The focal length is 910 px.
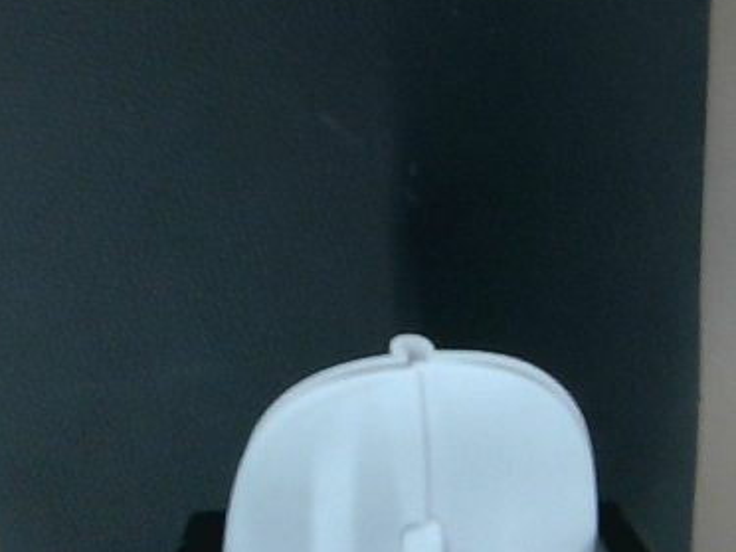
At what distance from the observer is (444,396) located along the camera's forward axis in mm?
145

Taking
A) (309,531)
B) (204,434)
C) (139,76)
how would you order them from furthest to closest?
(204,434) > (139,76) > (309,531)

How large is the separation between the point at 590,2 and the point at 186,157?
0.090 m

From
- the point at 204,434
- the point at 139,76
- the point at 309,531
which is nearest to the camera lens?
the point at 309,531

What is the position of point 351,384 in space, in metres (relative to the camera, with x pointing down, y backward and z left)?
(0.017, -0.145, 0.003)

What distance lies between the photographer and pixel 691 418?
21.5 cm

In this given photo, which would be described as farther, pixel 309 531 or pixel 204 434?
pixel 204 434

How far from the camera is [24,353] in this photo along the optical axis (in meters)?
0.203

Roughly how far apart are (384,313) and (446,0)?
6.9 centimetres

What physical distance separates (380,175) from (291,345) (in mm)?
43

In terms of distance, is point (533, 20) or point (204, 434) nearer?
point (533, 20)

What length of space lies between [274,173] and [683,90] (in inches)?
3.49

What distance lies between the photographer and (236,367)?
0.676ft

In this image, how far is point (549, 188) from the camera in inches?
7.79

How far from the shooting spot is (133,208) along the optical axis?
0.195 m

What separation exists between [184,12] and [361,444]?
96 mm

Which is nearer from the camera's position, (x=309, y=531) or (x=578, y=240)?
(x=309, y=531)

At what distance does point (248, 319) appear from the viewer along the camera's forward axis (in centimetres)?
20.3

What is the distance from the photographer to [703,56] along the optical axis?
0.192 meters

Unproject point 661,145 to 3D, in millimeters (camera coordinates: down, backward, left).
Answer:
(-28, -196, -63)

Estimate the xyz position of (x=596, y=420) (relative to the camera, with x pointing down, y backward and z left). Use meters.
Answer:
(0.033, -0.214, -0.052)

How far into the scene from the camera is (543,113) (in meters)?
0.193

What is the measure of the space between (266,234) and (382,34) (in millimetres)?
49
